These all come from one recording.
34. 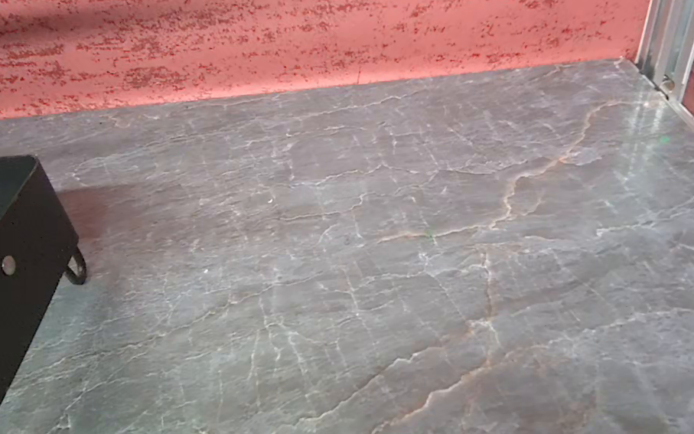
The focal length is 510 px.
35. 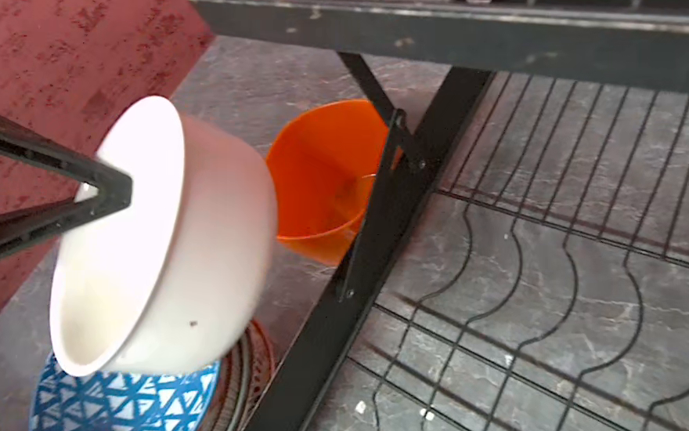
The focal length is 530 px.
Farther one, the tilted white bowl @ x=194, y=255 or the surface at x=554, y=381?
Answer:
surface at x=554, y=381
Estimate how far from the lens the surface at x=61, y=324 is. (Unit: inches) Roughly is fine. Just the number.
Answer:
10
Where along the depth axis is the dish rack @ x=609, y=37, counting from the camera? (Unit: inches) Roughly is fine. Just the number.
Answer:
4
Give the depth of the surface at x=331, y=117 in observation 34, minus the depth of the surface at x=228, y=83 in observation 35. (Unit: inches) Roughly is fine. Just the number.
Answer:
-9
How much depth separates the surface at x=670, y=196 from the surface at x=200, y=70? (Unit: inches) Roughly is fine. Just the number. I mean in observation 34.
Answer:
7
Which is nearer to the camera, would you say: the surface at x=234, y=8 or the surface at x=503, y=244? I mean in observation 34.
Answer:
surface at x=503, y=244
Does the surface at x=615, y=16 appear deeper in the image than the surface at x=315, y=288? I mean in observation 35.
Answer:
No.
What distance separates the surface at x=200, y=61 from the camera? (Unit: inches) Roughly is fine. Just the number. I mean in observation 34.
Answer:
18
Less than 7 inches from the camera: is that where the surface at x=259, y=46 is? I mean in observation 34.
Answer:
No.
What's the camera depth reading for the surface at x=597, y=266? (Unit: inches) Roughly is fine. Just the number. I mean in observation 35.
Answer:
12
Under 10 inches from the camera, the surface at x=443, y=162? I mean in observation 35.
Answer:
No.
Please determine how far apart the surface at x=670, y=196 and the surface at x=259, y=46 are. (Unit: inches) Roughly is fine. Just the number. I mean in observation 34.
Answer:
13
